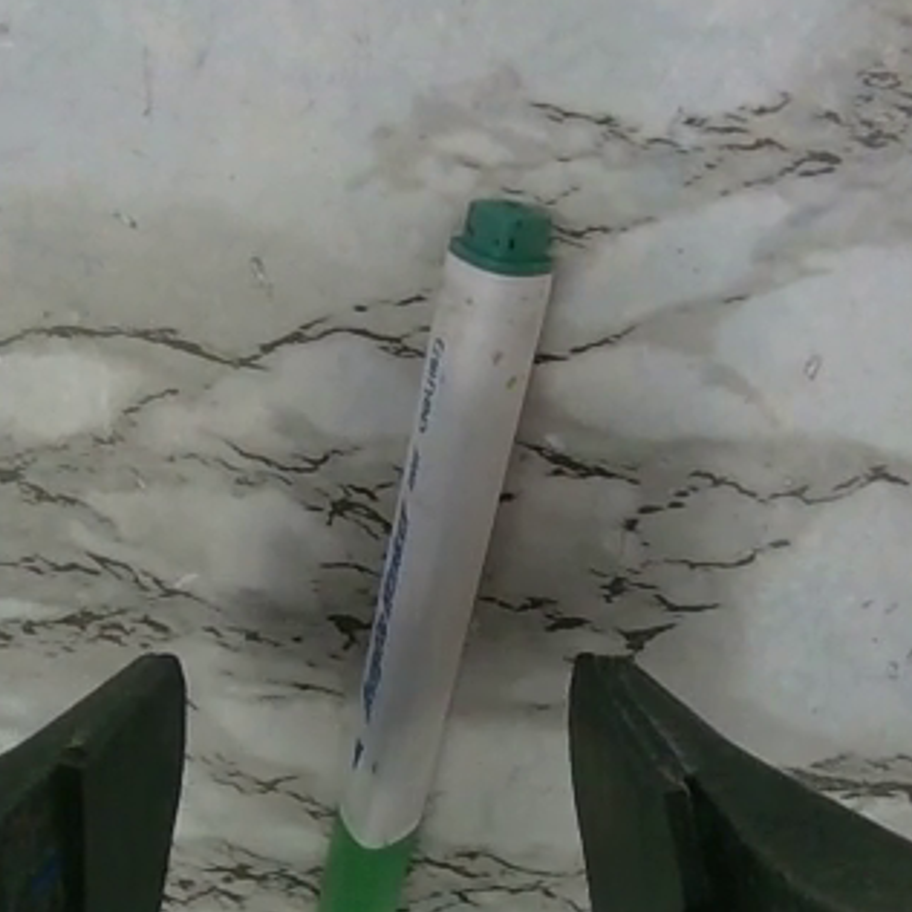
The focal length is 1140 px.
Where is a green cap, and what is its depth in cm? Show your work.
Pixel: (503, 240)
Opposite edges: (461, 234), (550, 242)
Size in the image = sqrt((550 - 461)^2 + (242 - 234)^2) = 89 px
Real size ≈ 1.1 cm
Distance from the camera = focal length * real size / size in the image = 1140 * 1.1 / 89 = 14.1 cm
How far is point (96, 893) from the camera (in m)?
0.11
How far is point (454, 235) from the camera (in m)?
0.14
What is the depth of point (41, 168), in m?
0.14
